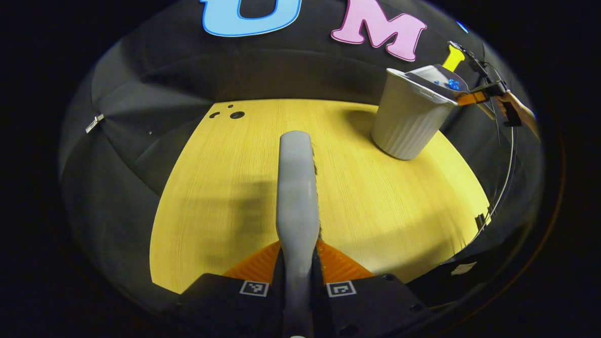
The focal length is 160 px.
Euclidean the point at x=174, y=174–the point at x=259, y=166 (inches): 9
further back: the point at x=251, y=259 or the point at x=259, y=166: point at x=259, y=166
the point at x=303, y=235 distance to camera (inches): 4
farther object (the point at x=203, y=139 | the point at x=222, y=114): point at x=222, y=114
